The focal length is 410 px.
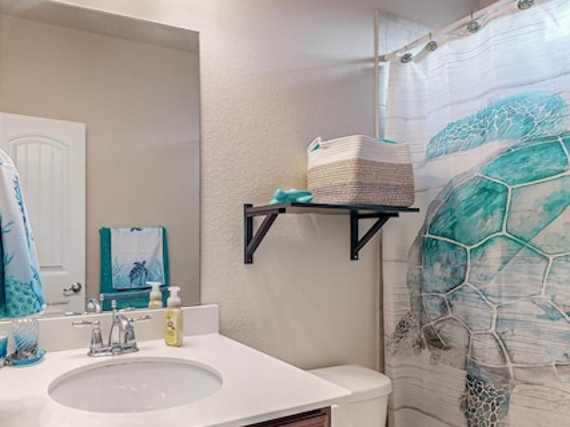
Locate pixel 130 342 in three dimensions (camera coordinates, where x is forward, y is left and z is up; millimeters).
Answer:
(1123, 446, -371)

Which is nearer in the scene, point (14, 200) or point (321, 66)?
point (14, 200)

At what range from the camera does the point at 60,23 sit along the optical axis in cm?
118

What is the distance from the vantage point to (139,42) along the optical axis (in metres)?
1.31

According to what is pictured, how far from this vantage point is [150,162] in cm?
131

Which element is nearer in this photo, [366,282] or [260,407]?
[260,407]

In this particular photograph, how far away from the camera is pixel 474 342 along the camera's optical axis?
1.51 meters

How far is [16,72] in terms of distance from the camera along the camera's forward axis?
111 cm

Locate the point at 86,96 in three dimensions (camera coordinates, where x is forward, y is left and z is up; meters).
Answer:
(1.20, 0.60, 0.35)

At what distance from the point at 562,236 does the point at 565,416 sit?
0.54 metres

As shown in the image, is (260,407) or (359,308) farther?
(359,308)

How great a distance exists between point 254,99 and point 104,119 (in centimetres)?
54

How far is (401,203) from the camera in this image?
1530 millimetres

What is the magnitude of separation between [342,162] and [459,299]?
2.16 feet

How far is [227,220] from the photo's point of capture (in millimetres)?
1436

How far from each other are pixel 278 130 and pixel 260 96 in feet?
0.44

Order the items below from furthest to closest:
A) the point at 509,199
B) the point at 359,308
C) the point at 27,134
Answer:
the point at 359,308 → the point at 509,199 → the point at 27,134

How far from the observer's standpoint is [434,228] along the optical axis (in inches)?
65.5

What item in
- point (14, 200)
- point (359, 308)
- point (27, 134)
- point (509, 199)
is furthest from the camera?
point (359, 308)

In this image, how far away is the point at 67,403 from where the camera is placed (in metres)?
0.91

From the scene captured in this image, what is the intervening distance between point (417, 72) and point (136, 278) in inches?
53.8

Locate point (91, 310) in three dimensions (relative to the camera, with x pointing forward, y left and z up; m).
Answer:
(1.17, 0.58, -0.29)

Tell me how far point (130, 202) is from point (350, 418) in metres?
1.03
